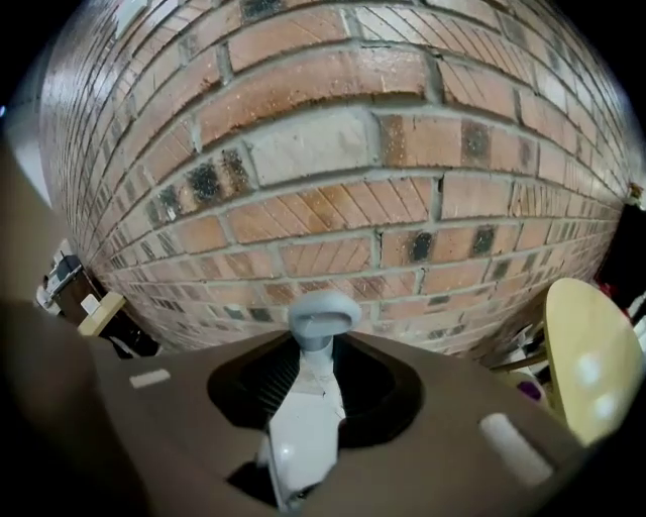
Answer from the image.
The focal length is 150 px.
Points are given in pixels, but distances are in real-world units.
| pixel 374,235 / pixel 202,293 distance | 0.346 m |
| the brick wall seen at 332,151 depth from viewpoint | 0.123 m |
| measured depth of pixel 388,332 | 0.274 m |
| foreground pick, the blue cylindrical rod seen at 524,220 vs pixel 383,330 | blue cylindrical rod not visible |
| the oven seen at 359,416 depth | not in the image |
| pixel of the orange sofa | not in frame |
